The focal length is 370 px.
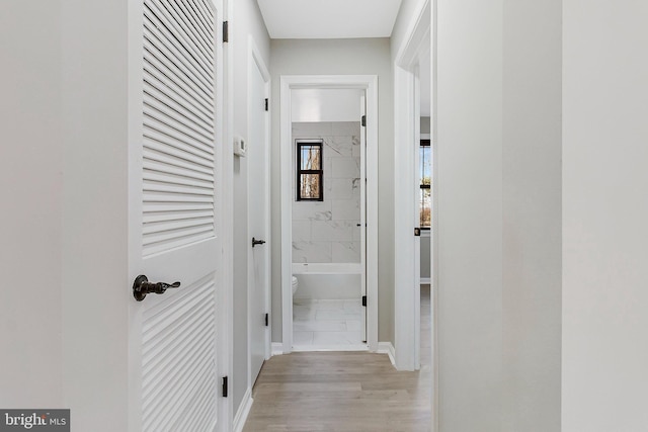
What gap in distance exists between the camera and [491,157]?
1.10m

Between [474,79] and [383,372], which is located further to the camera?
[383,372]

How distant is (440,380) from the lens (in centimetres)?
158

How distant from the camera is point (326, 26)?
276cm

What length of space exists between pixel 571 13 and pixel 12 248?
1.11 metres

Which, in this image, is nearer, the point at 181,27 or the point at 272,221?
the point at 181,27

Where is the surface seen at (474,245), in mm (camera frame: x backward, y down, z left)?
(-1228, 98, -501)

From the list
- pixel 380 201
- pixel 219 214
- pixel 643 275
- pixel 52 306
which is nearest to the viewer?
pixel 52 306

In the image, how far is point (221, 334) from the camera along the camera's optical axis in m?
1.63

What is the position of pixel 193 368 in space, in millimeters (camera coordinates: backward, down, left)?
(-1297, 539, 458)

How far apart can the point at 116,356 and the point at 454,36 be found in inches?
58.4

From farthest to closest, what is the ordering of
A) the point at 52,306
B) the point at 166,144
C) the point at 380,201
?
the point at 380,201
the point at 166,144
the point at 52,306

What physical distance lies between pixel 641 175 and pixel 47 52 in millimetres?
1095

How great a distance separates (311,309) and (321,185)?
195 cm

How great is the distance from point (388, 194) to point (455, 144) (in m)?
1.54

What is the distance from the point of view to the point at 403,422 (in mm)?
2014

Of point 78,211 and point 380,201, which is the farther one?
point 380,201

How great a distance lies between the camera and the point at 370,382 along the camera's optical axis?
2.46 m

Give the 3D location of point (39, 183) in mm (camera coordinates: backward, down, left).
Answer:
(-595, -52, 459)

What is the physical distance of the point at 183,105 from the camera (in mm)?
1213

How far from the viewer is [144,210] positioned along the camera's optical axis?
92 centimetres

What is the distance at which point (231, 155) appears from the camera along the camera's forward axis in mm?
1771

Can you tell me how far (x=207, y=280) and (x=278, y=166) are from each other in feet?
5.45
